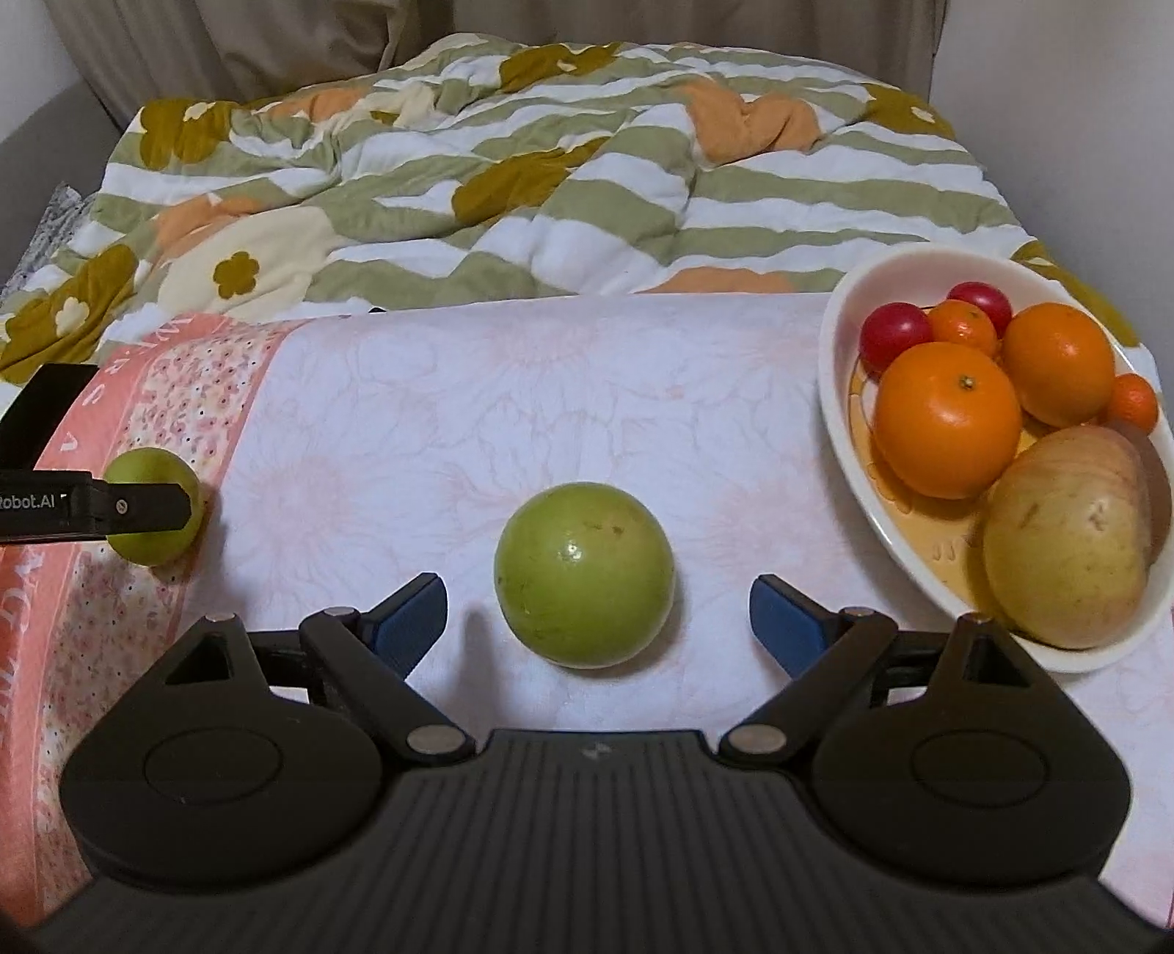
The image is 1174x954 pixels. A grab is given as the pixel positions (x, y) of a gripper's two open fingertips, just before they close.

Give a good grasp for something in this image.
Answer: [[472, 622], [701, 556]]

